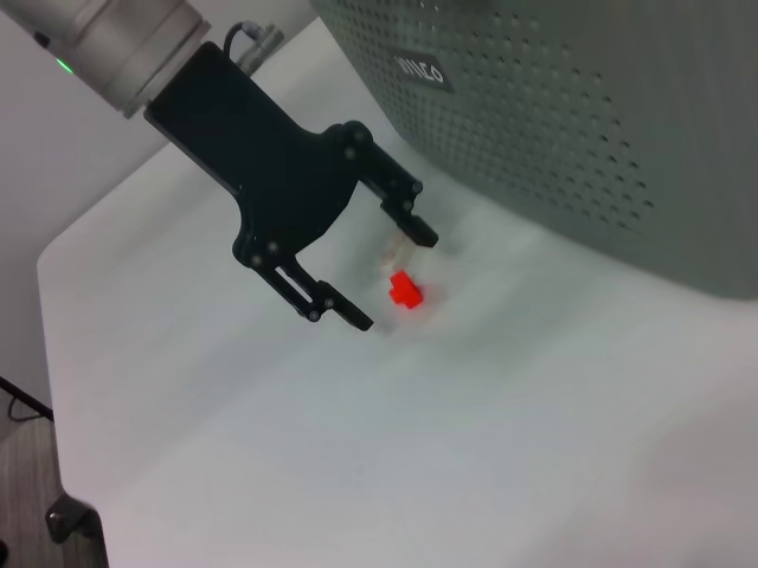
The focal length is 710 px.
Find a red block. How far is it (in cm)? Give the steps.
Position in the image: (406, 288)
Opposite edges: (390, 276), (416, 307)
Size in the image = sqrt((416 - 390)^2 + (307 - 276)^2) = 40 px
Physical size: about 2.4 cm
Depth = focal length * physical size / size in the image = 710 * 2.4 / 40 = 42.6 cm
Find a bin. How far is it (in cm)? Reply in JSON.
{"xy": [569, 108], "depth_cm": 26.7}
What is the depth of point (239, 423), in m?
0.419
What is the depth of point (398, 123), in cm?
47.9
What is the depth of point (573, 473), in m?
0.291
